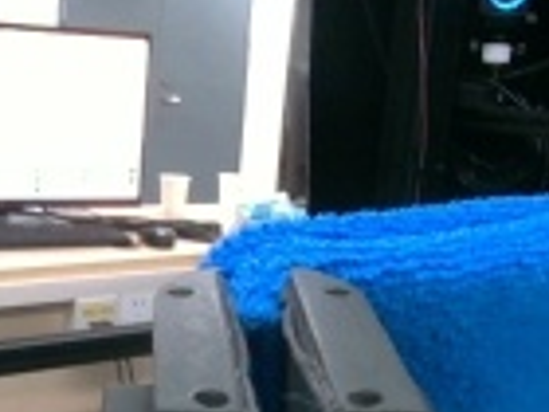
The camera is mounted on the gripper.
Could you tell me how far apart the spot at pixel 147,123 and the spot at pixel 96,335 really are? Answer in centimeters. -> 83.0 centimeters.
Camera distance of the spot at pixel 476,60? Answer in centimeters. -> 144.9 centimeters.
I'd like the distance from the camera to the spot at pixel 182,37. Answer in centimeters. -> 491.9 centimeters.
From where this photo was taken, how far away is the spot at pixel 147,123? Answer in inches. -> 73.4 inches.
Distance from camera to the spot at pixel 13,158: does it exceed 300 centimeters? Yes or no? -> No.
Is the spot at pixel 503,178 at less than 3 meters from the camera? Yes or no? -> Yes.
